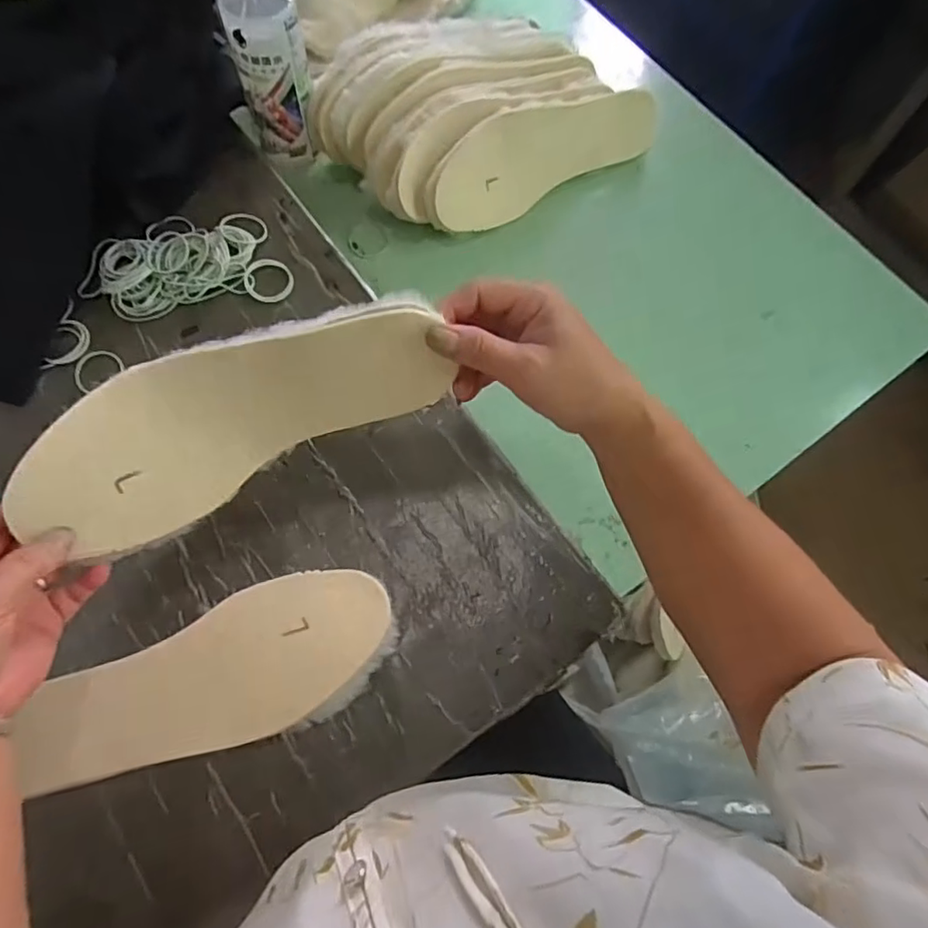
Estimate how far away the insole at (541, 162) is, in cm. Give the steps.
Endpoints: (433, 209), (652, 96)
Actual span: about 25.1 cm
Span in the image = sqrt((652 - 433)^2 + (209 - 96)^2) = 246 px
Focal length: about 580 px
Depth = focal length * actual span / span in the image = 580 * 25.1 / 246 = 59.2 cm
